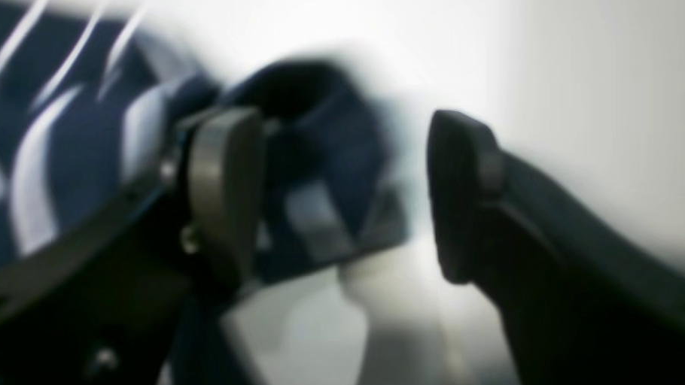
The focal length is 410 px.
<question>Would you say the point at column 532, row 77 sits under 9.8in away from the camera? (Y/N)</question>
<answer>Y</answer>
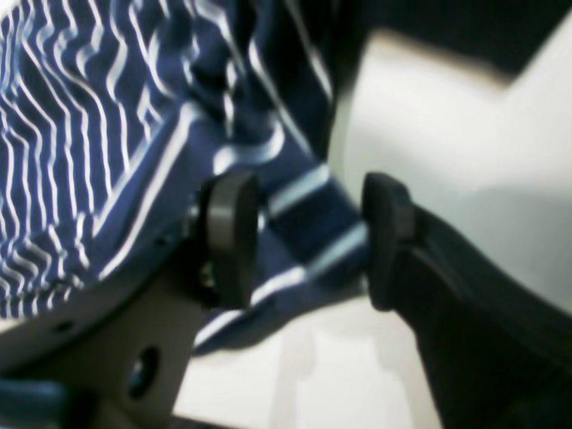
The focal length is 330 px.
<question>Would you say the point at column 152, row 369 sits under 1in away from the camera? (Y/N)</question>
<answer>N</answer>
